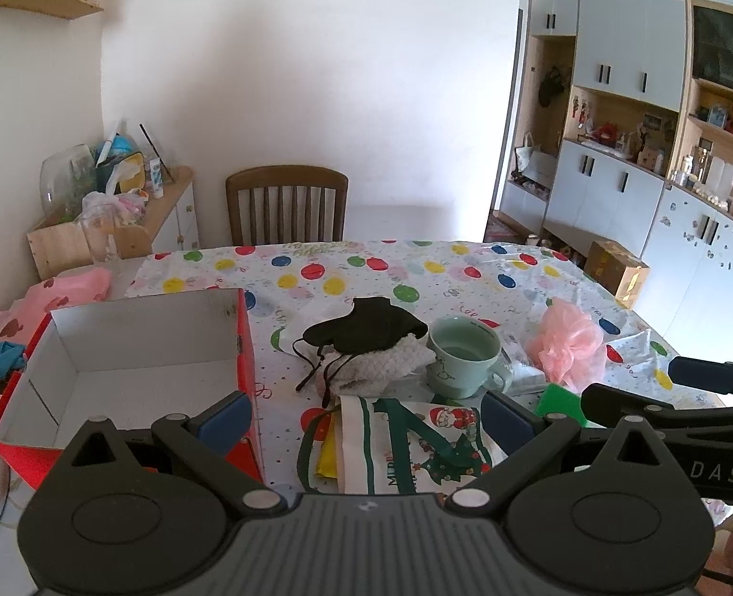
Prompt: Give me the depth of the black-and-white fleece hat at (371,339).
A) 38.5 centimetres B) 25.7 centimetres
Response: A

Prompt: am i right that the pink pouf at (570,344) is further from camera than the white fleece at (390,361)
A) No B) Yes
Response: B

Prompt: Tell me whether pixel (657,239) is closer to the camera than pixel (243,112).
A) Yes B) No
Response: B

